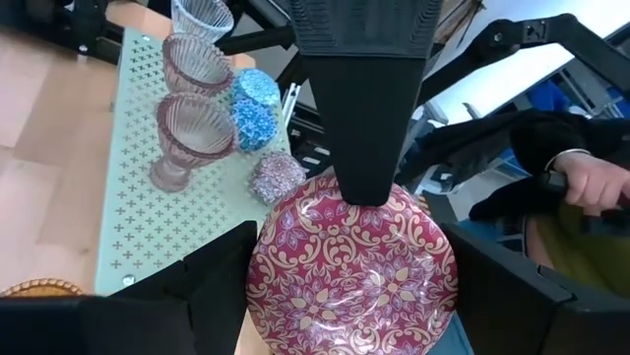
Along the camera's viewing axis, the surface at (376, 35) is 0.071 metres out.
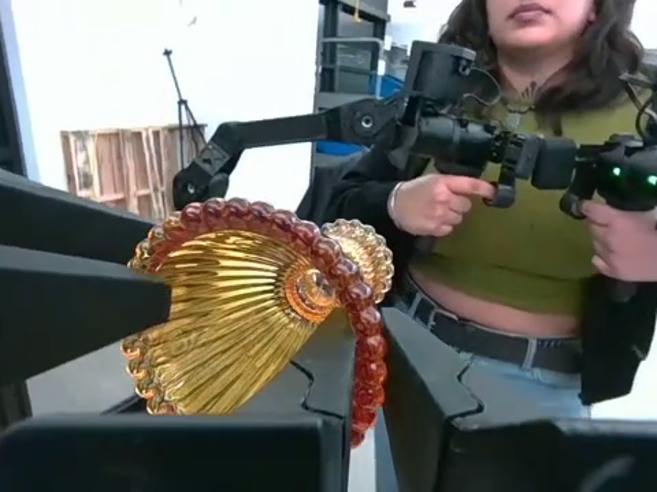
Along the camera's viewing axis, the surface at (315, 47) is 4.230 metres out.
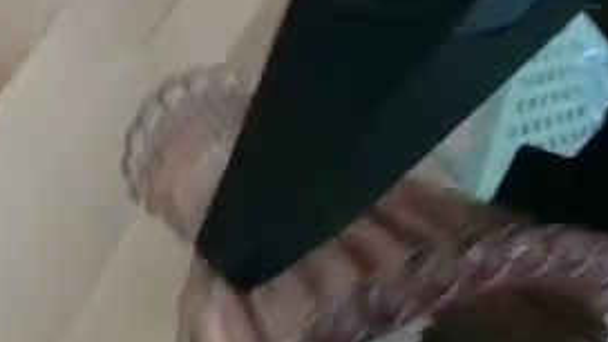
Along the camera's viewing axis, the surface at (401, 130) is 0.089 metres out.
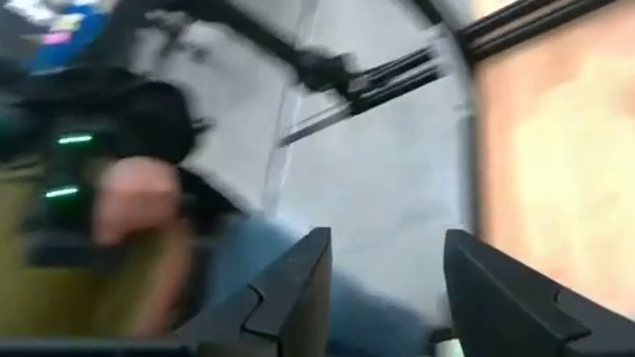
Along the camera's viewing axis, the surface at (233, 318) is 0.065 metres out.
